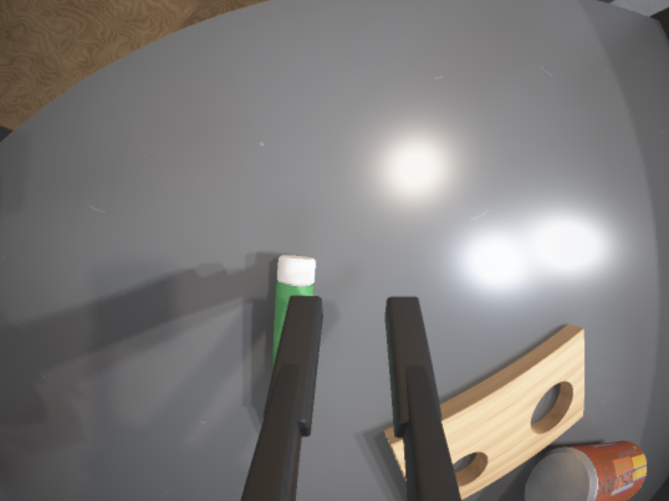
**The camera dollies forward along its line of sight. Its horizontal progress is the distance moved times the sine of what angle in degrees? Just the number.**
9

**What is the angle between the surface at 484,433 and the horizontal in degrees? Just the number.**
0

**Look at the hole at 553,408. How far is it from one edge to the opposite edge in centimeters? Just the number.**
4.0

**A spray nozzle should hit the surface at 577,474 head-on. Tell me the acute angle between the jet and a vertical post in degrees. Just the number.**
90

